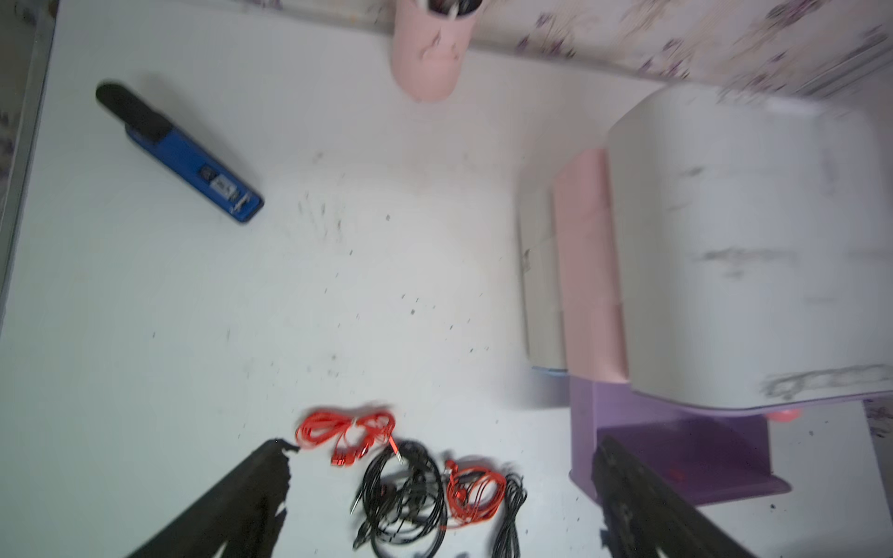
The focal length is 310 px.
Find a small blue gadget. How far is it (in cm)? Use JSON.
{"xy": [150, 129], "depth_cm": 29.1}
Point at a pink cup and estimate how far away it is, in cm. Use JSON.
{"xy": [432, 37], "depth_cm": 33.6}
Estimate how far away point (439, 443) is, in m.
0.351
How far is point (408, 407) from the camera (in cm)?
35.1
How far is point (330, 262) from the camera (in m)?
0.360
